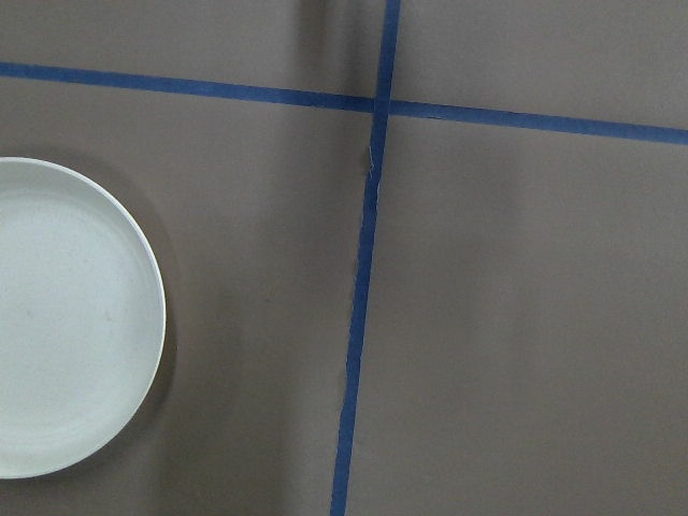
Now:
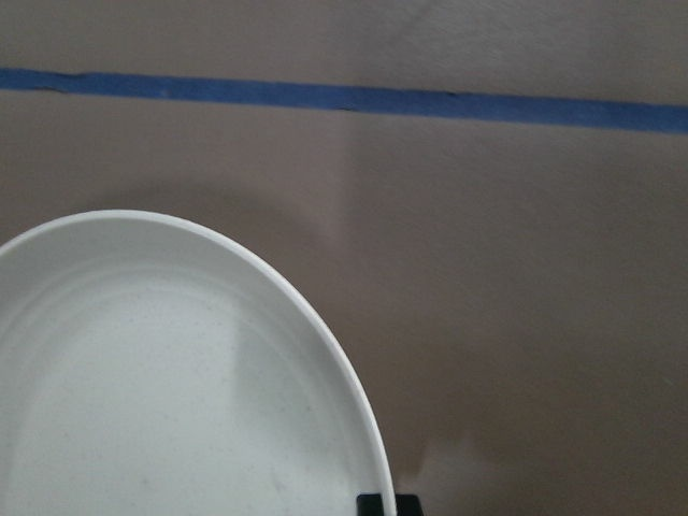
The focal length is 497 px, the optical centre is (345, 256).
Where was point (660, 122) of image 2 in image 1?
[239, 94]
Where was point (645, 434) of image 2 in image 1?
[230, 256]
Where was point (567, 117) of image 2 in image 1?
[193, 90]
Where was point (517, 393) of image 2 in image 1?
[167, 238]
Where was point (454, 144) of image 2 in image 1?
[134, 103]
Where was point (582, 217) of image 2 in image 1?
[200, 144]
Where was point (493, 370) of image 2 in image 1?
[155, 226]
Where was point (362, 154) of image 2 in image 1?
[84, 107]
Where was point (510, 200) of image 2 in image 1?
[164, 134]
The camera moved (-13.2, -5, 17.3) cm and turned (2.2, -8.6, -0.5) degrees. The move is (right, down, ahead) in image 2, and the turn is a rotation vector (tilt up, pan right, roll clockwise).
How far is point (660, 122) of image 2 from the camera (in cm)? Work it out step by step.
Match in image 1: (239, 94)
Lens distortion: small
Without the rotation = (239, 94) rotated by (-2.2, 8.6, 0.5) degrees = (317, 117)
Disparity in x = 317 - 660 = -343 px
Pixels from centre = 317 - 345 = -28 px
Depth = (focal length · move right - pixels from centre · move ahead) / disparity = (497 · (-13.2) - (-28) · 17.3) / (-343) = (-6560.4 - (-484.4)) / (-343) = -6076 / (-343) = 17.7 cm
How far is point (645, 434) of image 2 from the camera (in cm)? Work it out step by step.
Match in image 1: (230, 256)
Lens distortion: small
Without the rotation = (230, 256) rotated by (-2.2, 8.6, 0.5) degrees = (306, 274)
Disparity in x = 306 - 645 = -339 px
Pixels from centre = 306 - 345 = -39 px
Depth = (focal length · move right - pixels from centre · move ahead) / disparity = (497 · (-13.2) - (-39) · 17.3) / (-339) = (-6560.4 - (-674.7)) / (-339) = -5885.7 / (-339) = 17.4 cm
